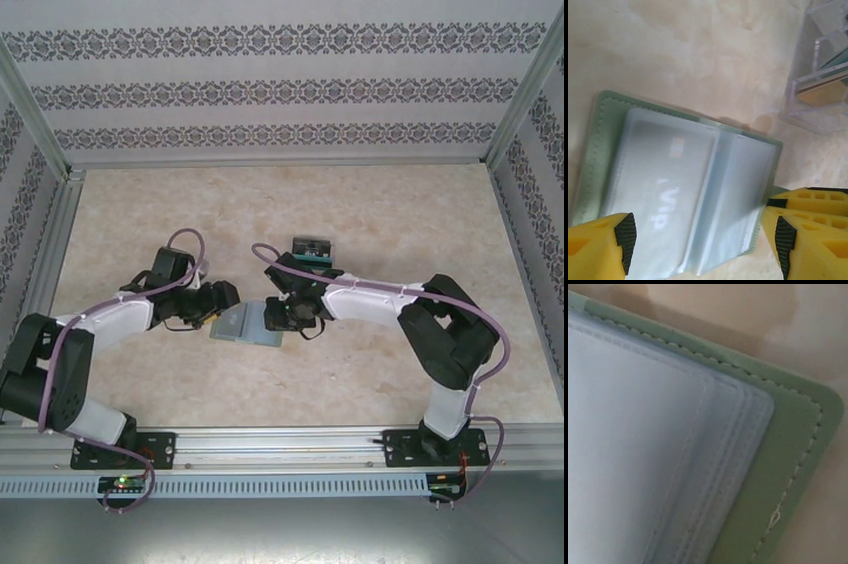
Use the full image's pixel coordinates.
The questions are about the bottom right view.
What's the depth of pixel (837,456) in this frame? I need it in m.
That's 0.093 meters.
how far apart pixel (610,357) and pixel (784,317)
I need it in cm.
Best guess: 3.6 centimeters.
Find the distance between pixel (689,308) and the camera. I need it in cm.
Pixel (689,308) sits about 9.4 centimeters away.
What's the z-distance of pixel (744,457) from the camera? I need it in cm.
Maybe 9.2 centimeters.
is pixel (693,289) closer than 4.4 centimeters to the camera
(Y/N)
N
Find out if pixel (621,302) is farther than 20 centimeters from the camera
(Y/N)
N
